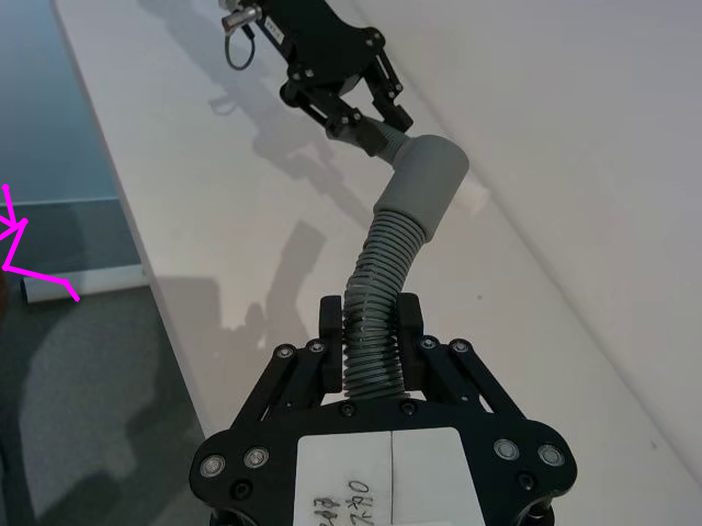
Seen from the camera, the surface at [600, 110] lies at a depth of 48.3 cm.
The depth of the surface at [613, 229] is 49.9 cm.
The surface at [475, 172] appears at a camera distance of 61.9 cm.
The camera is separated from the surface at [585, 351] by 50.6 cm.
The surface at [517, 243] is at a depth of 56.8 cm.
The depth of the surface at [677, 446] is 47.5 cm.
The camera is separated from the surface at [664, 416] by 48.2 cm.
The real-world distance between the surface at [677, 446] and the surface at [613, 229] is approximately 25.1 cm.
